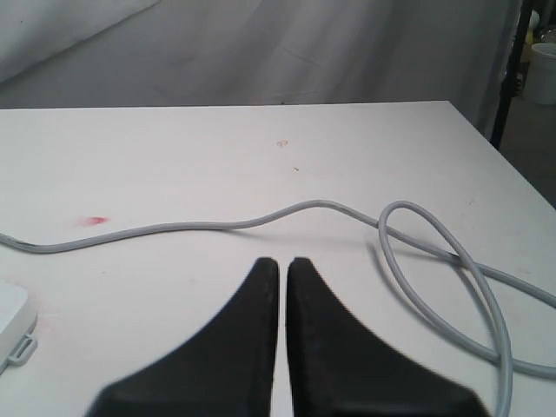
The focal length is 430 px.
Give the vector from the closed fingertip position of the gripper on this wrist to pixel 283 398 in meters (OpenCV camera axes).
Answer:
(0.003, 0.100, 0.157)

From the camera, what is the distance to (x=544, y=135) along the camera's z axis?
2.170 m

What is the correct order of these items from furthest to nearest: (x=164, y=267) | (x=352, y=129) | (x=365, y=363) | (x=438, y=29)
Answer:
(x=438, y=29)
(x=352, y=129)
(x=164, y=267)
(x=365, y=363)

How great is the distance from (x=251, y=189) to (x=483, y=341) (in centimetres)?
26.1

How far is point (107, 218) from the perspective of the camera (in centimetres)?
42.9

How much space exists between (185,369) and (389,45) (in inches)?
38.36

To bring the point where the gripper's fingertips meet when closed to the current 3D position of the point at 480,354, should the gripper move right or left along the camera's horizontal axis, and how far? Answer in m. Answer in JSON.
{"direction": "right", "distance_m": 0.140}

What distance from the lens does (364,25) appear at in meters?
0.911

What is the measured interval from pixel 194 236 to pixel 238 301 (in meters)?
0.324

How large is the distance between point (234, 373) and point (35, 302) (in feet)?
1.112

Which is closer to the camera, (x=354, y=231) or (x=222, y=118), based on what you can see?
(x=354, y=231)

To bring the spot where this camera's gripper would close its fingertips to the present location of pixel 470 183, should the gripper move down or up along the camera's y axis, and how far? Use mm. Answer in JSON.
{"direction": "up", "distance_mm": 40}

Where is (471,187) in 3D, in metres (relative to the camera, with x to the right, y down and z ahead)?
(0.214, -0.003, 0.475)

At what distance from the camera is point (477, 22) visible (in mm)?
931

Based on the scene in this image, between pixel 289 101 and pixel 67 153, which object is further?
pixel 289 101

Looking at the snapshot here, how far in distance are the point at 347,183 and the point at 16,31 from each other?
2.434ft

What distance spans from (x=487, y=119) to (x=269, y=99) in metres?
0.541

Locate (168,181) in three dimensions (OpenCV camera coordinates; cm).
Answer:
(-12.3, -1.0, 48.4)

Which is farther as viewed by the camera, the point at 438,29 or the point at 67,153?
the point at 438,29

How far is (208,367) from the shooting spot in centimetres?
6.4

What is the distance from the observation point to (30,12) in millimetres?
819

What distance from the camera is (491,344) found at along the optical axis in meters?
0.309

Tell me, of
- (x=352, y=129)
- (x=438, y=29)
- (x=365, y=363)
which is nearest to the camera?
(x=365, y=363)

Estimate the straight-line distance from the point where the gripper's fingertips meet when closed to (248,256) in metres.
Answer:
0.266

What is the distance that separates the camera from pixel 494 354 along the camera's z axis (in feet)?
0.980

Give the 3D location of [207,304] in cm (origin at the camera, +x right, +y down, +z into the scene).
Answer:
(-5.5, 9.0, 33.8)

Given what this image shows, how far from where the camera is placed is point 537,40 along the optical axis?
9.196 ft
